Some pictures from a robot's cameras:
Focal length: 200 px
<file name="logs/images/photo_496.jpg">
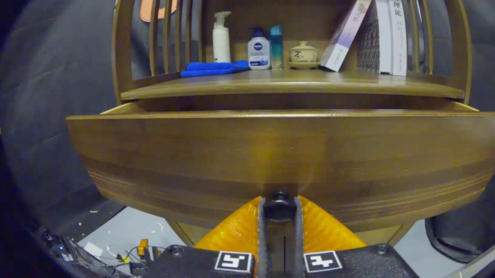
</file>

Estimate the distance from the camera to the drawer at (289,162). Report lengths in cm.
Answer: 12.4
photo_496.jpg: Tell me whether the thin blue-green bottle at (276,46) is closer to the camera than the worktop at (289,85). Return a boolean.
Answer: False
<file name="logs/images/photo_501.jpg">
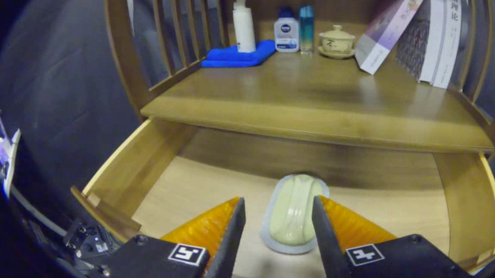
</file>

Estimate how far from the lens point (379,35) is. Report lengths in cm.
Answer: 23.0
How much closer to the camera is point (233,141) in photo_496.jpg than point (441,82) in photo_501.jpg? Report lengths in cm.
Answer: 8.0
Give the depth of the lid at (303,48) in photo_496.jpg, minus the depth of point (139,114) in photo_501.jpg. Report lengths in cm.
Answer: 12.1
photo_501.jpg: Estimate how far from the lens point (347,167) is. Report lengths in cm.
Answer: 27.8
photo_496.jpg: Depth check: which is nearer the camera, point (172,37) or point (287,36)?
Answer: point (172,37)
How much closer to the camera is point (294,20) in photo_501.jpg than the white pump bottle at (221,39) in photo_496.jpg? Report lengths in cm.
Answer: 9.5
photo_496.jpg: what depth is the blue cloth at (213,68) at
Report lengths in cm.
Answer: 42.2
